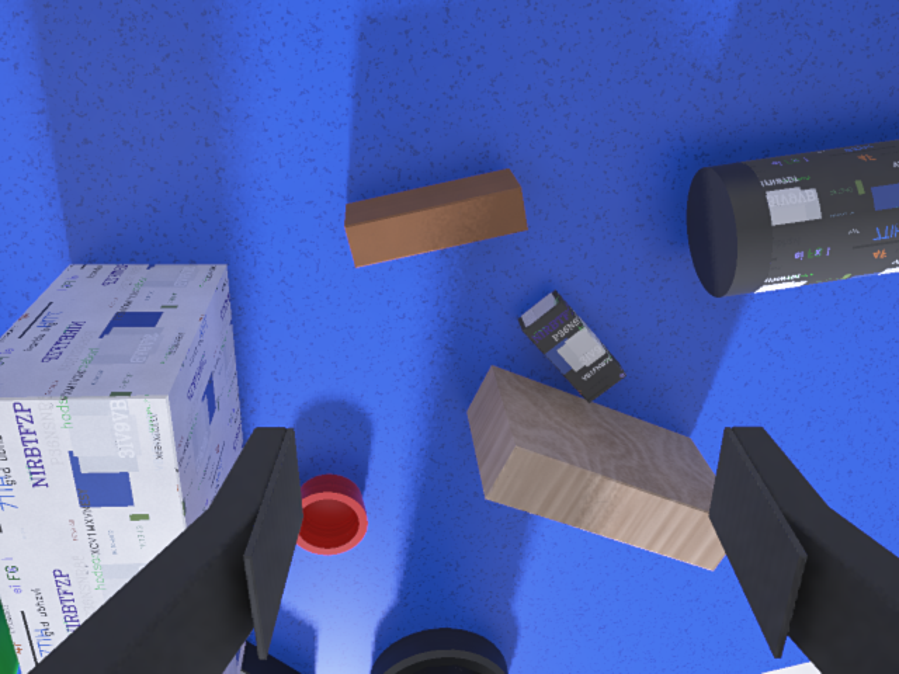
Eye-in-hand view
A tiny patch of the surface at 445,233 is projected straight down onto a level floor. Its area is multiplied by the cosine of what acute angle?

Roughly 0 degrees

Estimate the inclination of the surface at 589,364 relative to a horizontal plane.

Roughly 0 degrees

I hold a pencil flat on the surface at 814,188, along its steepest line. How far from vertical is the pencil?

Roughly 44 degrees

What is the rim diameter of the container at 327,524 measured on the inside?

Roughly 1.3 inches

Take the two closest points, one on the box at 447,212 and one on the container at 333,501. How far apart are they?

Roughly 5.2 inches

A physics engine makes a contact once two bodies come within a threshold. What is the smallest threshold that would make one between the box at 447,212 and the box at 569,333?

Roughly 1.9 inches

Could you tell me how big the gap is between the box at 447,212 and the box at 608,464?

Roughly 3.2 inches

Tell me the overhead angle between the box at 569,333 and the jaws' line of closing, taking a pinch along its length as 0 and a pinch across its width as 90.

Roughly 50 degrees

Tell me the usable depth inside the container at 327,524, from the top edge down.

Roughly 0.7 inches

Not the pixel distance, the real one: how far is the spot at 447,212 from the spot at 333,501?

Roughly 7.3 inches

